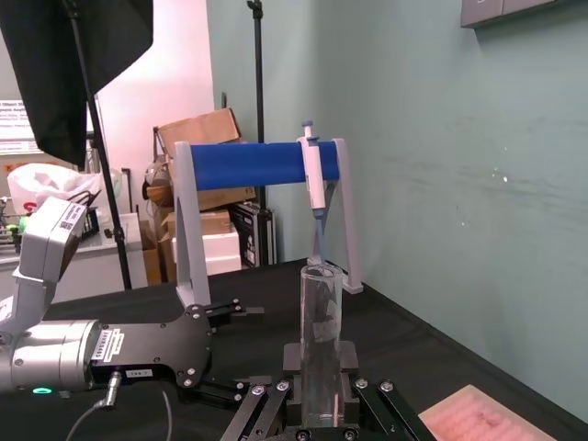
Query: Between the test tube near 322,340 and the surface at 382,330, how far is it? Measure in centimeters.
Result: approximately 43.1 centimeters
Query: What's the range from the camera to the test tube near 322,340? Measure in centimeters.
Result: approximately 15.0 centimeters
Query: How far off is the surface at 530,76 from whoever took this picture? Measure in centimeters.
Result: approximately 64.5 centimeters
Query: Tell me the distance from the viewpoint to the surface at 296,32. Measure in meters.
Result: approximately 1.360 meters
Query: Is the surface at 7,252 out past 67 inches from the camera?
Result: no
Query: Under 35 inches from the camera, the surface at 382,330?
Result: yes
